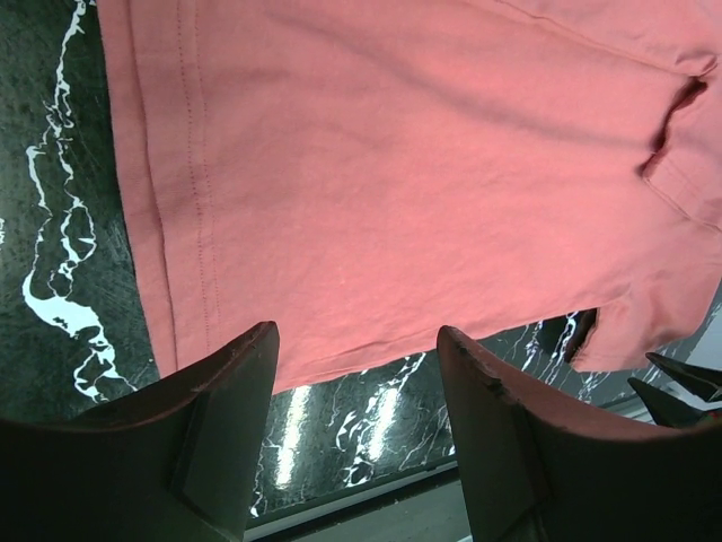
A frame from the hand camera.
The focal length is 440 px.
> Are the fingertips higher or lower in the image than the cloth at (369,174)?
Lower.
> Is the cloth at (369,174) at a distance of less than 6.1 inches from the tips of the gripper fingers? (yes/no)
Yes.
